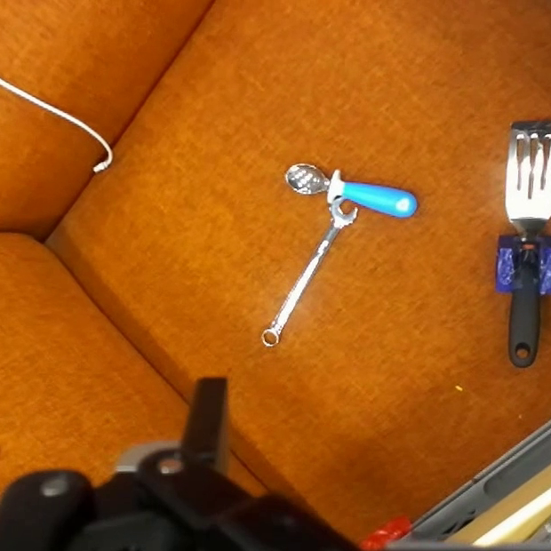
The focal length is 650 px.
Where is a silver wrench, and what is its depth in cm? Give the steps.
Position in the image: (341, 219)
Edges: (271, 346), (342, 211)
Apparent size = sqrt((342 - 271)**2 + (346 - 211)**2) = 153 px
True size ~ 16.4 cm
Distance = focal length * true size / apparent size = 650 * 16.4 / 153 = 69.7 cm
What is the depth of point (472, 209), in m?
0.629
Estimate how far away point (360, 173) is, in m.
0.651
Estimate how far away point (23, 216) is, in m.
0.748
